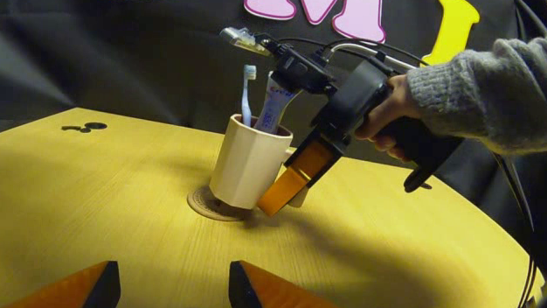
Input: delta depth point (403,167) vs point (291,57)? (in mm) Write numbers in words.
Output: Five hundred forty millimetres.
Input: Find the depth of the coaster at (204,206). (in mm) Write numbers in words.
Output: Three hundred sixty-nine millimetres.
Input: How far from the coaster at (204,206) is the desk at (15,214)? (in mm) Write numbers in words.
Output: Two hundred forty-eight millimetres.
